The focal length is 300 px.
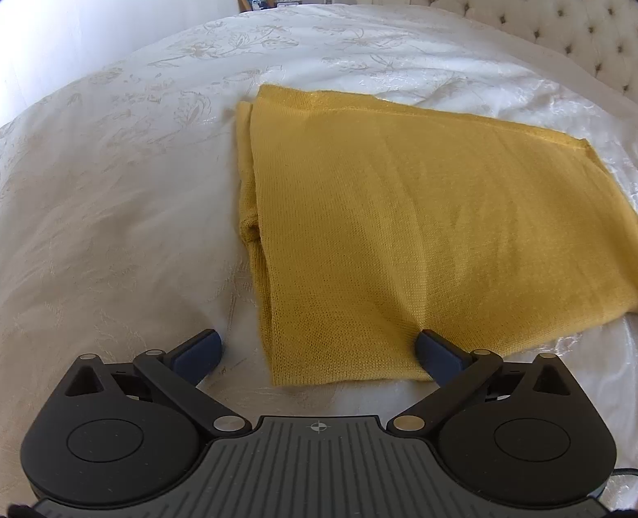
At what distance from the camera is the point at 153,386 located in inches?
2.84

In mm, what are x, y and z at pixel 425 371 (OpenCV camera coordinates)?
(43, 45, 110)

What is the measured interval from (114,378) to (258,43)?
1.677ft

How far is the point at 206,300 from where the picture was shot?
0.135 m

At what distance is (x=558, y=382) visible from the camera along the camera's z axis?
6.6cm

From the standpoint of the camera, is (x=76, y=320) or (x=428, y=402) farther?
(x=76, y=320)

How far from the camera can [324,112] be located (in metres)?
0.243

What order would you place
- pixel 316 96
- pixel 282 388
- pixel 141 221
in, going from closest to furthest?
pixel 282 388 → pixel 141 221 → pixel 316 96

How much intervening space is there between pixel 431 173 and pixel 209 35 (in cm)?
50.9

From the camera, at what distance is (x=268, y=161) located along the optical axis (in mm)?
192

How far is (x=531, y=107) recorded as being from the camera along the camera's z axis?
33.7 centimetres

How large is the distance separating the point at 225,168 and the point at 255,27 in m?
0.467

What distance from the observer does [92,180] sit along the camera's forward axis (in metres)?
0.190

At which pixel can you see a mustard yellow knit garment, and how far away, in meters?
(403, 220), 0.165 meters

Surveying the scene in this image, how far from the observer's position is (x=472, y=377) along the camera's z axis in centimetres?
7.7

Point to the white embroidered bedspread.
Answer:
(117, 220)

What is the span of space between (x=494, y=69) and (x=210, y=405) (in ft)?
2.062

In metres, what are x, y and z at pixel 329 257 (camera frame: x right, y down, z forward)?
(0.005, -0.001, 0.147)

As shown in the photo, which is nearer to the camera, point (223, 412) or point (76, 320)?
point (223, 412)
